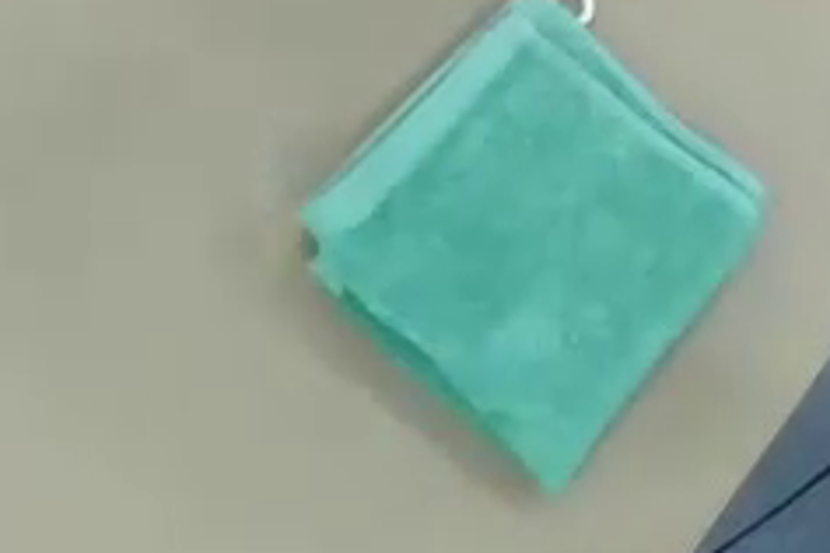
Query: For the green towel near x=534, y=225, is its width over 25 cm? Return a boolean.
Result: false
